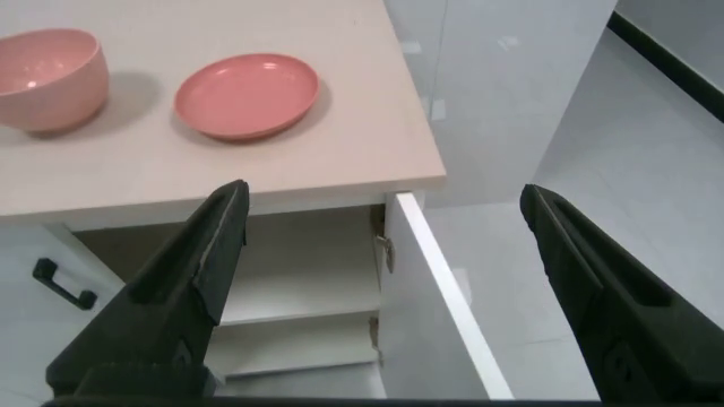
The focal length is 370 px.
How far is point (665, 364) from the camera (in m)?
0.066
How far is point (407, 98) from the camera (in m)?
0.469
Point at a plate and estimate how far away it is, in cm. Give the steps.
Location: (246, 93)
Edge pixels: (177, 115), (319, 79)
Size in pixels = sqrt((319 - 177)^2 + (115 - 79)^2) = 146 px
True size: about 17.1 cm
Depth = focal length * true size / size in pixels = 370 * 17.1 / 146 = 43.3 cm
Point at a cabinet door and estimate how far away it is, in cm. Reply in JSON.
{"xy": [436, 295], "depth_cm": 34.5}
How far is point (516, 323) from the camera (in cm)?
107.7
